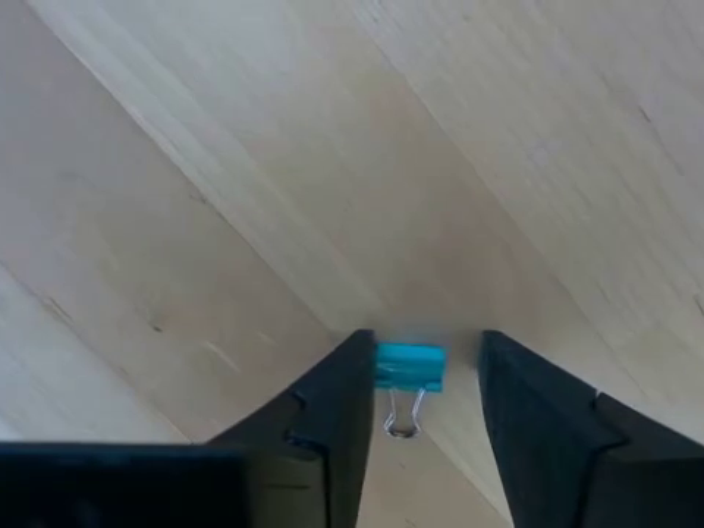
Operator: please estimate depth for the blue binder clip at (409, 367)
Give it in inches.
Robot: 3.7
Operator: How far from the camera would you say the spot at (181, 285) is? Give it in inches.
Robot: 3.8
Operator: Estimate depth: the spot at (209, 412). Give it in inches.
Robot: 4.1
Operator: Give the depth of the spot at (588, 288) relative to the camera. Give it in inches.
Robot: 3.5
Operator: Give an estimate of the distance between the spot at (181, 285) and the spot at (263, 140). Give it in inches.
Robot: 1.3
